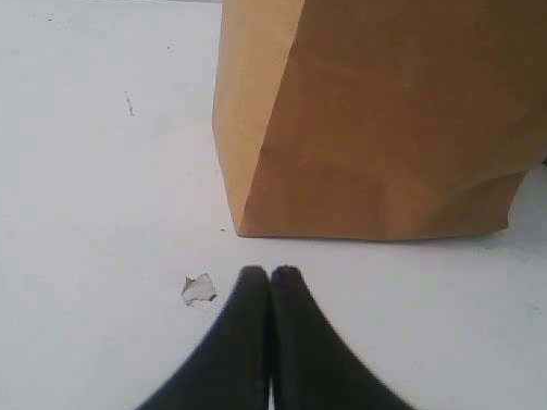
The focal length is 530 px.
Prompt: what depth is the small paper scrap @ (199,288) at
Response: Around 13.3 in

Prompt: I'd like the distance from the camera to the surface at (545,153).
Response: Around 14.7 in

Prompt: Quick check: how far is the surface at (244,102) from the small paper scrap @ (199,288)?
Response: Around 5.0 in

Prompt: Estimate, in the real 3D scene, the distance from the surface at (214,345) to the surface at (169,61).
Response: Around 21.3 in

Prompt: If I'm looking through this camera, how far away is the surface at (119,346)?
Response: Around 11.6 in

